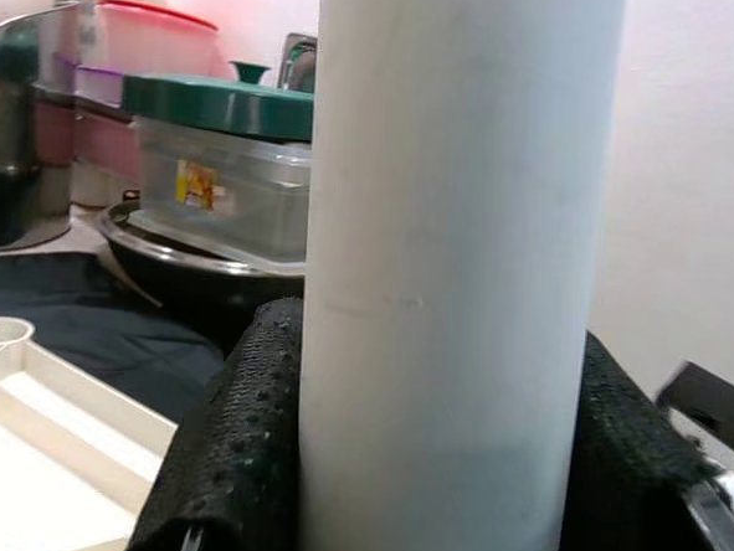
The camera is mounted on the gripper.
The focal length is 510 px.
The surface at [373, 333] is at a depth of 6 cm.
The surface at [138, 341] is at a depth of 51 cm.
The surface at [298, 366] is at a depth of 7 cm.
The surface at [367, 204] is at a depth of 6 cm.
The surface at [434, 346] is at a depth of 6 cm.
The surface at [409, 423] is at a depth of 6 cm.
